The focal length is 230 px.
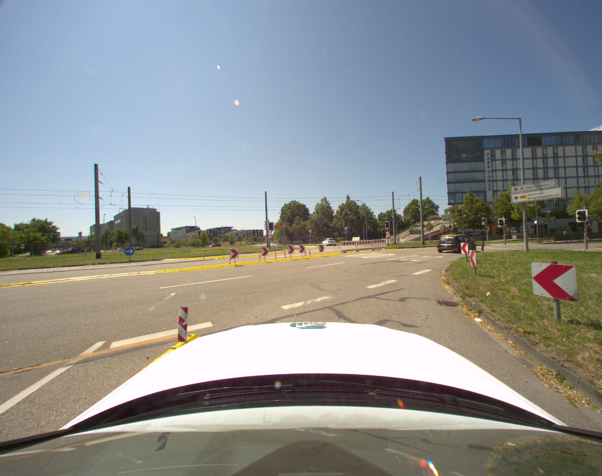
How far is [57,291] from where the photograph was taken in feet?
23.2

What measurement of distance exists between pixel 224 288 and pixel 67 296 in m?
4.33

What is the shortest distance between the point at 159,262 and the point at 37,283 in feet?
21.4

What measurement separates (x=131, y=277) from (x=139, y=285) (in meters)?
2.05

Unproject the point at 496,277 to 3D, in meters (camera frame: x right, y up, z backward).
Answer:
(5.54, -1.16, -6.52)

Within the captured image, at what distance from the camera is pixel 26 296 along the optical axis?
6.50 metres

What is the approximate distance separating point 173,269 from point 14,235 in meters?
84.0

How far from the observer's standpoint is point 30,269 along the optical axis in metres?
12.9

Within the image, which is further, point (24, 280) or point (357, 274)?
point (24, 280)

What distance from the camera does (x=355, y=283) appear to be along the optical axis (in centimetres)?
725

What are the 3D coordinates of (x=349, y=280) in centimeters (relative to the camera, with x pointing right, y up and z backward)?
(151, -148, -771)

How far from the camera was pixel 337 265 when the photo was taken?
11.6 metres

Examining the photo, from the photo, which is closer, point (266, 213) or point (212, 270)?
point (212, 270)

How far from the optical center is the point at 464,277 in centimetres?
672

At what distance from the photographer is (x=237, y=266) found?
12294 mm

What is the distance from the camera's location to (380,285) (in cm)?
683

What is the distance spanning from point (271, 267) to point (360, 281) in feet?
17.4

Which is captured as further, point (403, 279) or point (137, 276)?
point (137, 276)

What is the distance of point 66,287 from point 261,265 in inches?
287

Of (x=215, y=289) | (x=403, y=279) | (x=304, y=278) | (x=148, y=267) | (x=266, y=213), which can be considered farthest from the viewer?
(x=266, y=213)

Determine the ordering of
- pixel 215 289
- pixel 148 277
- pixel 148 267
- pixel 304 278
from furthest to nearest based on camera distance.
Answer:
pixel 148 267
pixel 148 277
pixel 304 278
pixel 215 289

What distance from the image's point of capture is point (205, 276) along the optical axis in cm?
869

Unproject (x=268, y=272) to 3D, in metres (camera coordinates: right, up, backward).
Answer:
(-1.61, -1.53, -9.87)
